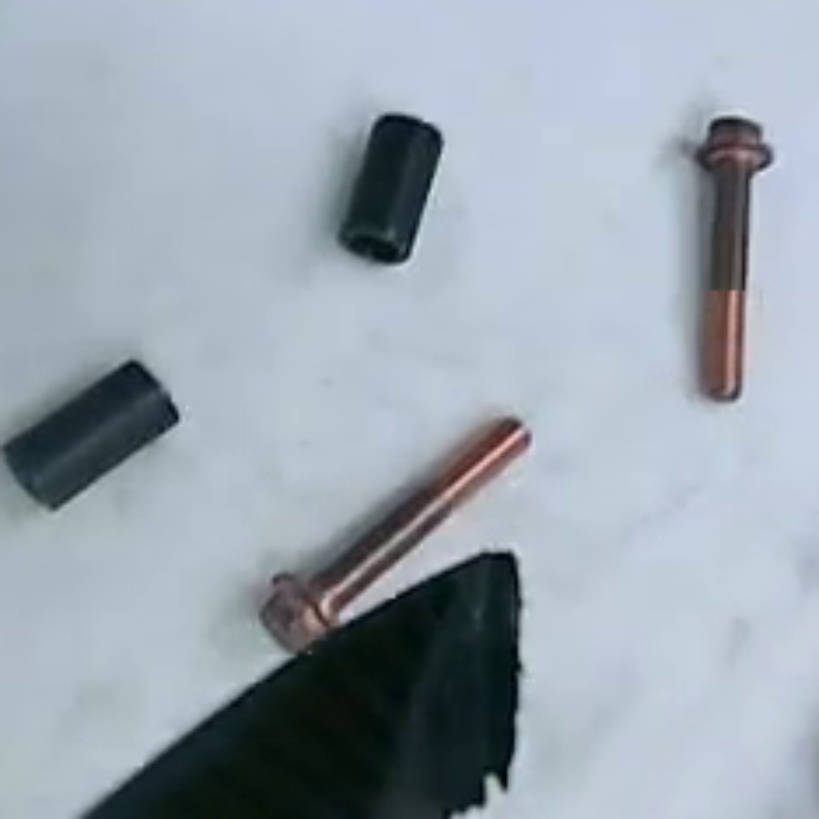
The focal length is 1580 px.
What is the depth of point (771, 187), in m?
0.406
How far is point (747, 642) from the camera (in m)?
0.357
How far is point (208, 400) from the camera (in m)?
0.351
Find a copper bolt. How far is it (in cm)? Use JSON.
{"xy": [386, 537], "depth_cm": 33.7}
